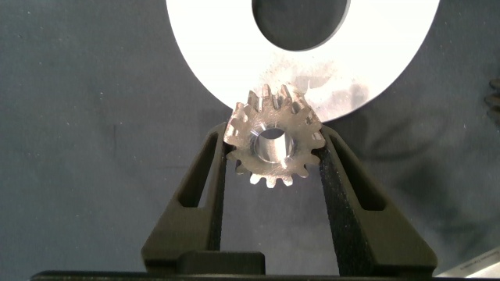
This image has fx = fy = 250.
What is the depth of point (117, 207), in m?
0.200
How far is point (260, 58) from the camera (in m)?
0.144
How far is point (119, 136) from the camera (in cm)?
17.3
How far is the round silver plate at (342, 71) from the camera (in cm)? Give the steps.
True span: about 12.9 cm
Edges: (187, 60), (409, 60)
Span in pixels = 409 - 187 = 222 px
Depth = focal length * true span / span in pixels = 250 * 12.9 / 222 = 14.5 cm
